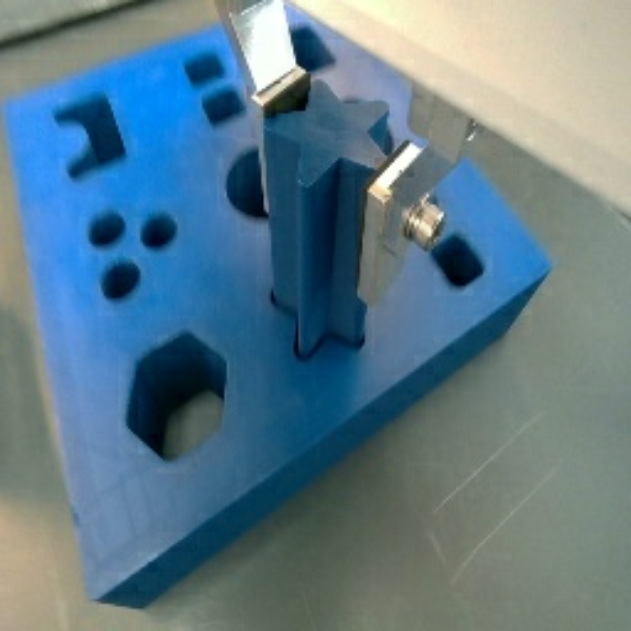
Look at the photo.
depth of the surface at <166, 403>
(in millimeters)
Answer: Estimated at 201 mm.
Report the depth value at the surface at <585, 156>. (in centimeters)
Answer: That's 6.6 cm.
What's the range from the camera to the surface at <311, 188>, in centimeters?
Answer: The depth is 10.6 cm.
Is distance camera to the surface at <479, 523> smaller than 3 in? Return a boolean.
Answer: false
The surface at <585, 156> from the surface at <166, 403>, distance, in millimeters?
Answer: Just about 191 mm.
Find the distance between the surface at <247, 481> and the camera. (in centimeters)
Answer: Around 14.8 cm.
